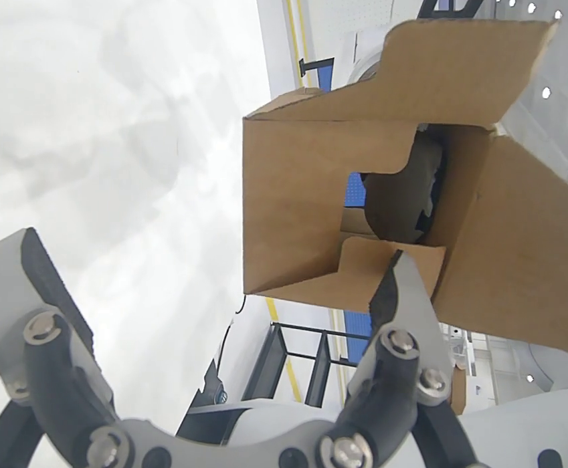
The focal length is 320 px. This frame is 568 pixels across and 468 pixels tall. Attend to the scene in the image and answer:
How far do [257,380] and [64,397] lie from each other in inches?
86.41

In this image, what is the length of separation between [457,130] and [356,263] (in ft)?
0.20

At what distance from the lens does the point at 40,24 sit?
193 millimetres

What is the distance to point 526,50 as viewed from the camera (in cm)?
8.4

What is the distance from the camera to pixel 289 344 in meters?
2.58

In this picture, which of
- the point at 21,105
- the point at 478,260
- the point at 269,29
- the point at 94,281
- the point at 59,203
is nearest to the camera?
the point at 478,260

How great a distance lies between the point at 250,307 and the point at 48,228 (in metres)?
1.89

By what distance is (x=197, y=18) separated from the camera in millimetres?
380

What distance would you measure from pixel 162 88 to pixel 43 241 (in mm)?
206

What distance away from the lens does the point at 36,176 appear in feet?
0.65

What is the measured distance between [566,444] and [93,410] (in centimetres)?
46.6

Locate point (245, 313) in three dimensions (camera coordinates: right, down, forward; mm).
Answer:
(-238, 494, 1967)

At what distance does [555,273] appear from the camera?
0.10 m

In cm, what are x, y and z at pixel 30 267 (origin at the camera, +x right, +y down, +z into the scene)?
(-6.9, 0.9, 7.7)

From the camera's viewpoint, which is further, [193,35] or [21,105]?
[193,35]

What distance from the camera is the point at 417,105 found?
0.324 ft

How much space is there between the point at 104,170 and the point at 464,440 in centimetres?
28.5

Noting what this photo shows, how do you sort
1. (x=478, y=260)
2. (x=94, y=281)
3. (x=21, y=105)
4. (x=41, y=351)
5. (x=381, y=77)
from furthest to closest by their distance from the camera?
(x=94, y=281) → (x=21, y=105) → (x=478, y=260) → (x=381, y=77) → (x=41, y=351)

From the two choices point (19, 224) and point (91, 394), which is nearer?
point (91, 394)

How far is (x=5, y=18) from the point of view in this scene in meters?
0.17

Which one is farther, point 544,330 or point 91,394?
point 544,330

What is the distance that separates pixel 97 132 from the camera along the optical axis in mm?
248

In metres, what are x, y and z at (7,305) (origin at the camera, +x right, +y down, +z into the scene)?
(-0.067, 0.018, 0.067)
